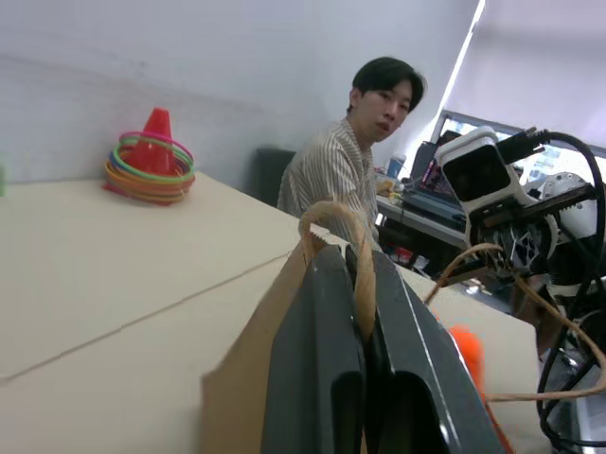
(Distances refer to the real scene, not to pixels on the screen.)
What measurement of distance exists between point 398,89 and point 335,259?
3.445 feet

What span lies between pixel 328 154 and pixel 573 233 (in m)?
0.864

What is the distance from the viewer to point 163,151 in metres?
0.744

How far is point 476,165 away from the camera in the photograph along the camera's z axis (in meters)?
0.273

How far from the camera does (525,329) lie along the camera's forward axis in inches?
25.94

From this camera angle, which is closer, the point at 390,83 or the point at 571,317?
the point at 571,317

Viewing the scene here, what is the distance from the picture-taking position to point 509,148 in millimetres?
264

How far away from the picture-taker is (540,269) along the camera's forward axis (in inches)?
10.70

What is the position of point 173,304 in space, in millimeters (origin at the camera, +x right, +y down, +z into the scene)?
(-155, 91, 451)

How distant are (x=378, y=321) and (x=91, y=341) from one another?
381 millimetres

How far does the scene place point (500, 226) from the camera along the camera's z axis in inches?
10.98

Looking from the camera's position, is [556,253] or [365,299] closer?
[365,299]

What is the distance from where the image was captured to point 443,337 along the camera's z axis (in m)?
0.064

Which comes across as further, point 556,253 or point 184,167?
point 184,167

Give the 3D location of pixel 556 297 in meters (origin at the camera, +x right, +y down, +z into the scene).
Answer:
(0.212, 0.057, 0.306)

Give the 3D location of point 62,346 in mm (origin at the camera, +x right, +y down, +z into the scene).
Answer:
(-224, 111, 346)

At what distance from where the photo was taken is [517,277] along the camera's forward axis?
0.896 feet

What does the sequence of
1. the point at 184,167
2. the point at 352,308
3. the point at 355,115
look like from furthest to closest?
the point at 355,115, the point at 184,167, the point at 352,308

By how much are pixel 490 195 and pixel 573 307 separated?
12.1 cm

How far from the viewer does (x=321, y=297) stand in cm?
6.6

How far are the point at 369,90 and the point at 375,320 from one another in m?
1.074

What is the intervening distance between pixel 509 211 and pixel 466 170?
44 mm

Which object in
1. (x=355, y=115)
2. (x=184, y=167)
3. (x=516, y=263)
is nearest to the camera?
(x=516, y=263)
